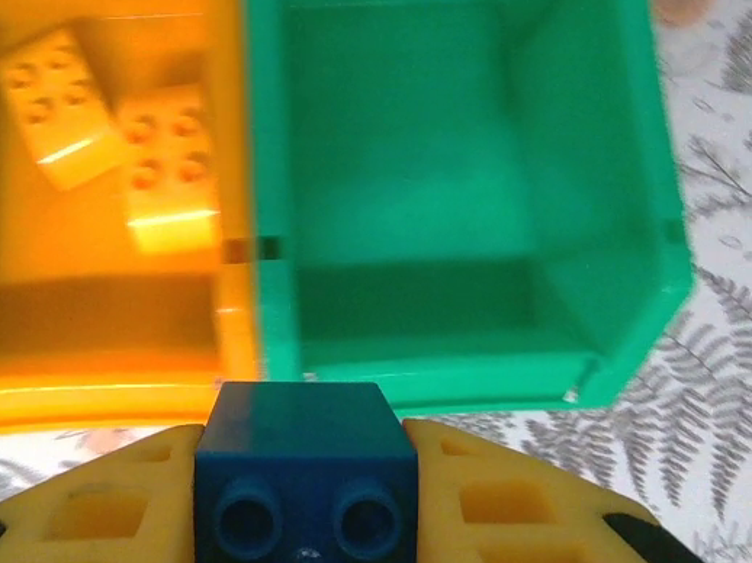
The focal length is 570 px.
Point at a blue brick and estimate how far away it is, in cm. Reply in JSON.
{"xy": [308, 467], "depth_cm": 7.3}
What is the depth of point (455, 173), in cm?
23.5
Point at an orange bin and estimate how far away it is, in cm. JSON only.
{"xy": [21, 289], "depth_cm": 22.9}
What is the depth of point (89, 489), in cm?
7.1
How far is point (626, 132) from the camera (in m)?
0.17
